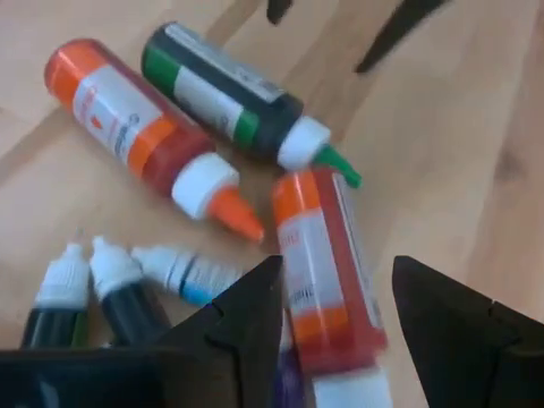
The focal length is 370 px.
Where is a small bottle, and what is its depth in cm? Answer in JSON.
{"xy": [341, 341], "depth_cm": 12.6}
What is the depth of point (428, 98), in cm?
23.0
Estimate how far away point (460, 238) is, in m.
0.190
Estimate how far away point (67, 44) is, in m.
0.159
